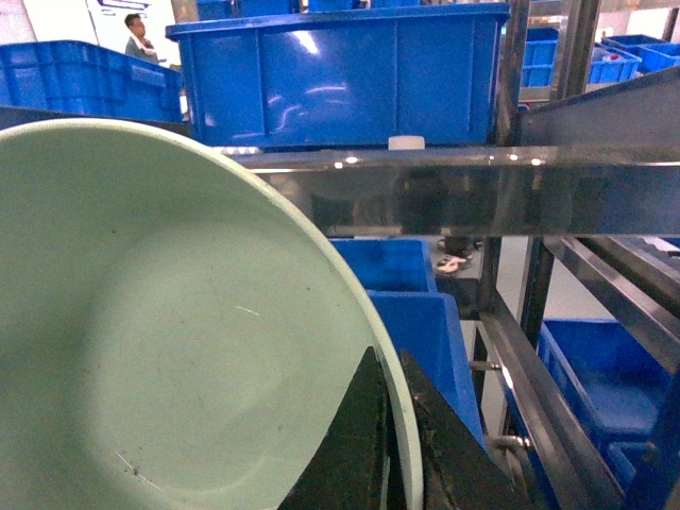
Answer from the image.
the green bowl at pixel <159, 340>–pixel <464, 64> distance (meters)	0.563
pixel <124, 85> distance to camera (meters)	0.720
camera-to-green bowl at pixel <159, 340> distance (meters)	0.120
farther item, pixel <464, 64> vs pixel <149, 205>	pixel <464, 64>
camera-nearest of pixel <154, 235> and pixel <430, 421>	pixel <430, 421>
